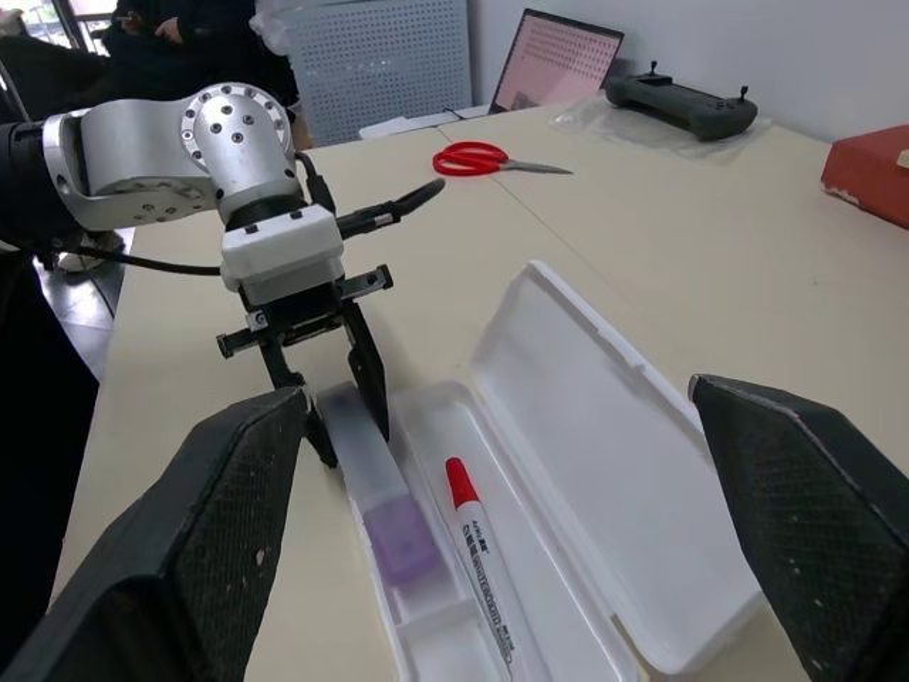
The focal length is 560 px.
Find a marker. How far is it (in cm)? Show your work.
Position in the image: (490, 578)
Edge pixels: (472, 580), (505, 567)
Apparent span = sqrt((505 - 472)**2 + (580 - 567)**2) = 35 px
Actual span ~ 1.7 cm
Depth = focal length * actual span / apparent span = 560 * 1.7 / 35 = 27.2 cm
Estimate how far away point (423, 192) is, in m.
0.29
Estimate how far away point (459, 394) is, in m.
0.36
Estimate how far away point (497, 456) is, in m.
0.32
